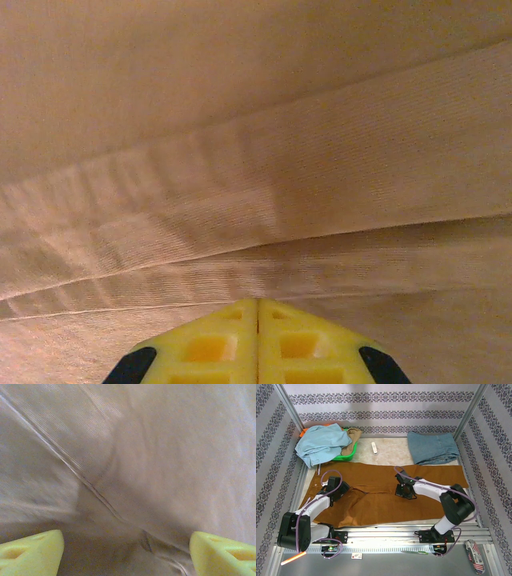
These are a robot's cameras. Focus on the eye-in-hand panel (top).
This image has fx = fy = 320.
Measure the cloth at column 240, row 120 to the surface at column 452, row 360, straight line. Answer in a sentence.
=> The straight-line distance between the cloth at column 240, row 120 and the surface at column 452, row 360 is 3.9 inches.
Compute the depth of the cloth at column 240, row 120 in camera coordinates. Answer in a sentence.
=> The cloth at column 240, row 120 is at a depth of 3.6 inches.
Range to the surface at column 452, row 360? Answer in a sentence.
=> The distance from the camera to the surface at column 452, row 360 is 3.8 inches.
Say which is more distant from the camera: the surface at column 144, row 55 or the surface at column 126, row 271. Answer in a sentence.
=> Between the surface at column 144, row 55 and the surface at column 126, row 271, the greater distance from the camera belongs to the surface at column 126, row 271.
In the actual world, the surface at column 207, row 278 is how far from the surface at column 126, row 271? Answer in a sentence.
=> As the crow flies, the surface at column 207, row 278 to the surface at column 126, row 271 is 1.3 inches.
